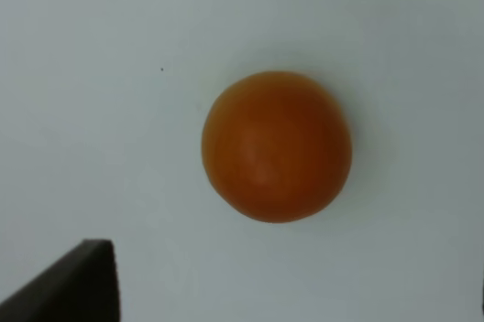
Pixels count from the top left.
Tell me the width of the smooth orange-red fruit at x=277, y=145 in the real world. Roughly is fine. 7cm
